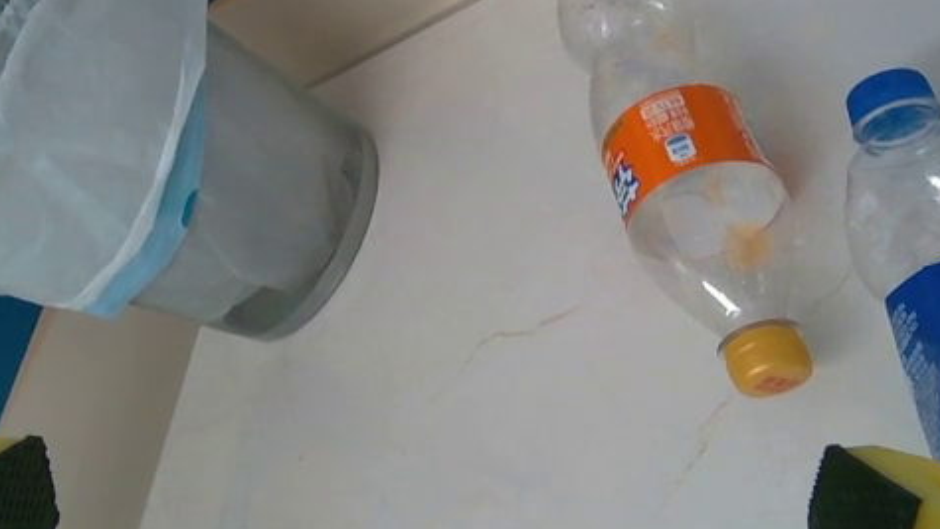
Prompt: If the orange-label bottle near (687, 127) drifted to the right in the image and the white bag liner near (32, 197) didn't move, would the two get closer horizontally?
Response: no

Prompt: Which way, left or right, should you tell someone standing behind the camera and facing the same way to turn so the orange-label bottle near (687, 127) is straight ahead?
Response: right

